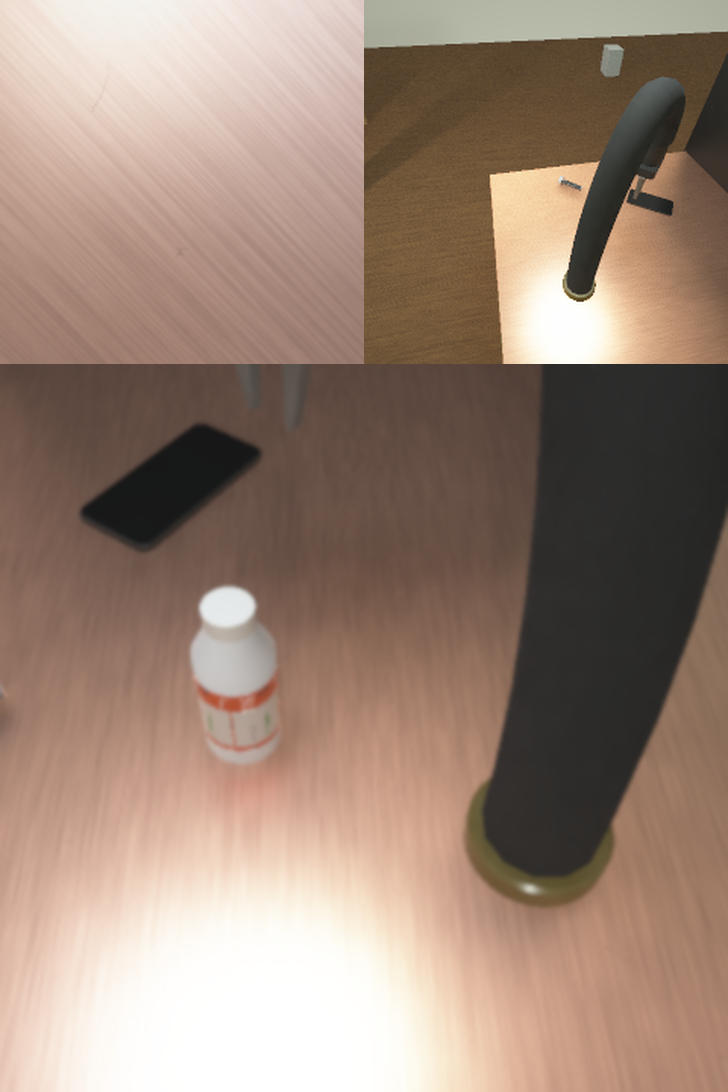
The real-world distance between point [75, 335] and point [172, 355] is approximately 3.0 cm.
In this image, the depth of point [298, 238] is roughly 29.4 cm.
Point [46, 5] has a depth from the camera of 28.0 cm.
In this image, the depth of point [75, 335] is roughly 29.7 cm.
